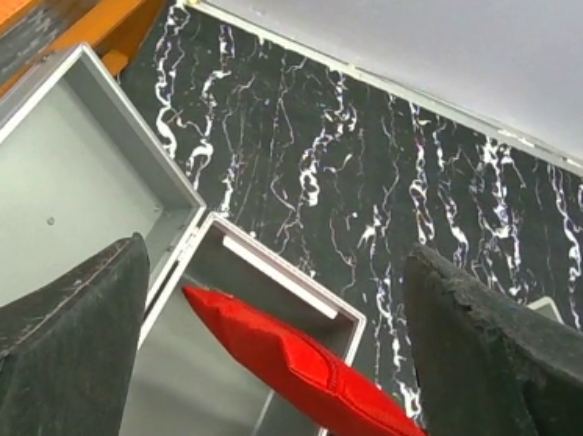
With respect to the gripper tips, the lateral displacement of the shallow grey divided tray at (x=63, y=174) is 14.5 cm to the left.
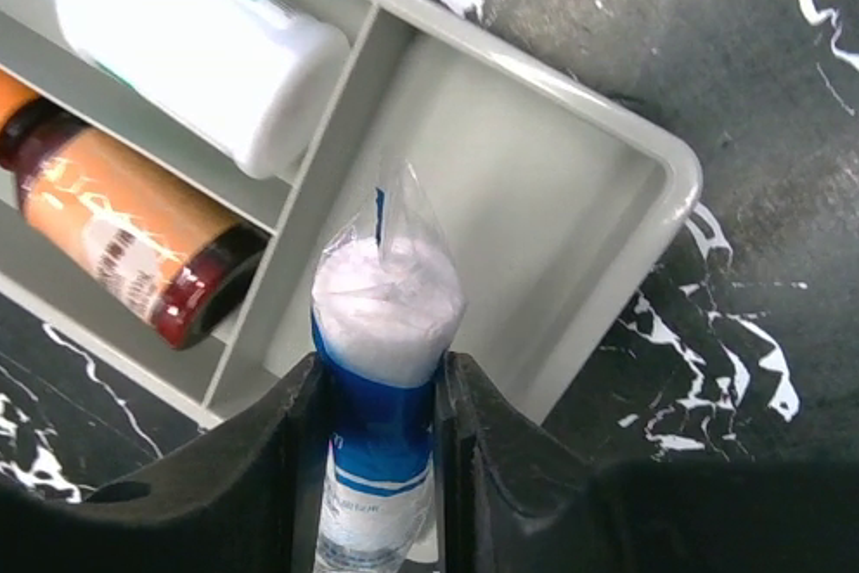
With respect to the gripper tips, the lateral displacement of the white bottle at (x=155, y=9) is 5.7 cm to the left.
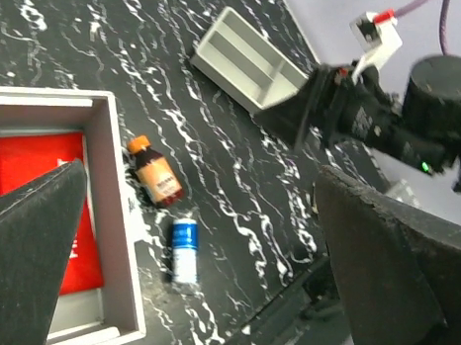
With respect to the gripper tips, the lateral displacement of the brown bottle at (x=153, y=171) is 6.4 cm to the left.
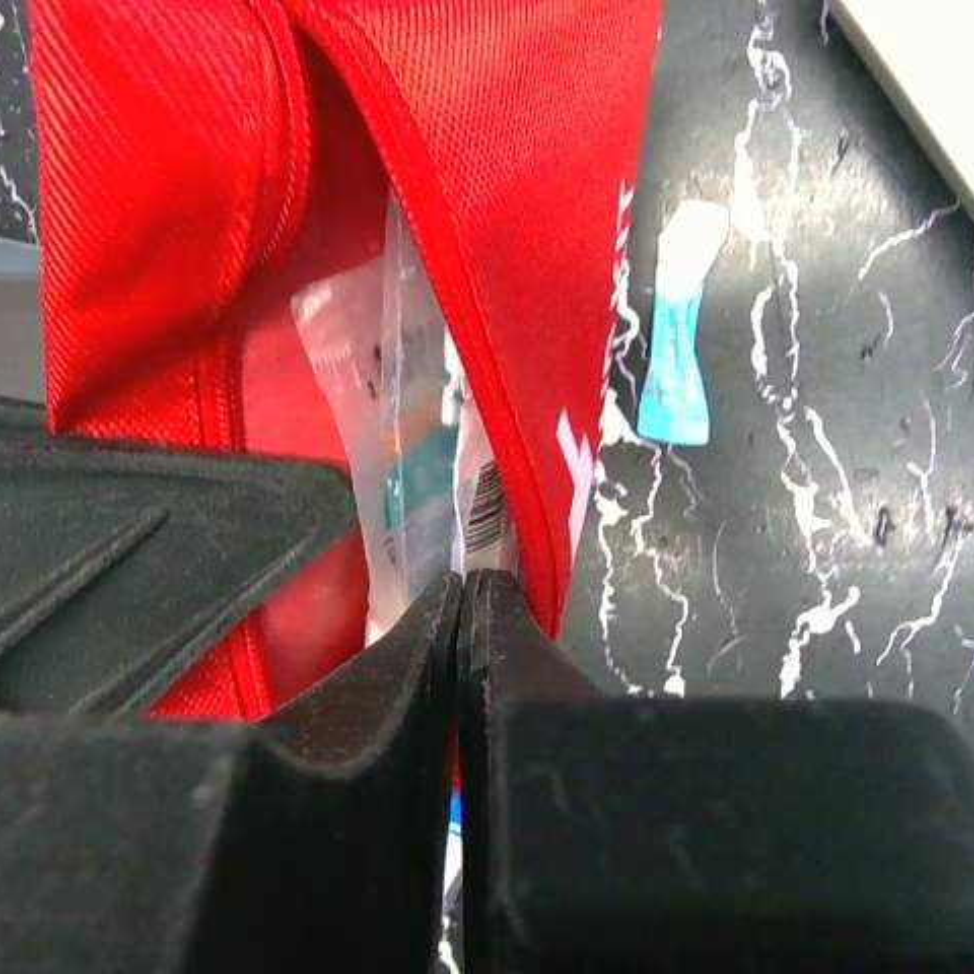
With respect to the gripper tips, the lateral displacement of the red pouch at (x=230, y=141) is 2.7 cm to the left.
